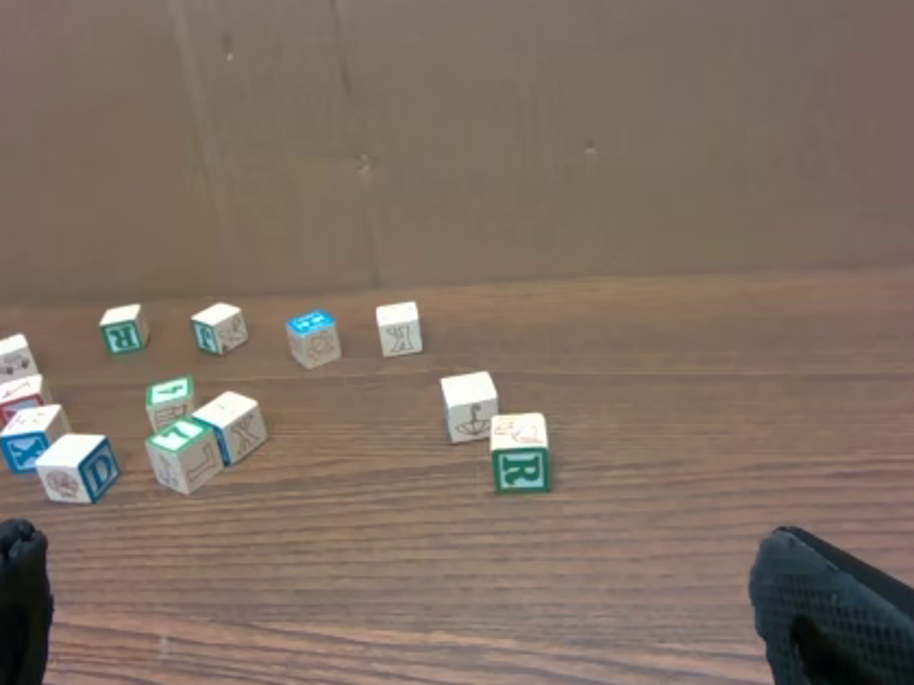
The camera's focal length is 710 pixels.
The real-world width of the small white-sided wooden cube near 471,392 is close to 3.1 cm.
The estimated width of the teal-lettered cube near 519,431 is 2.8 cm.
The real-world length of the teal-lettered cube near 519,431 comes to approximately 4.0 cm.
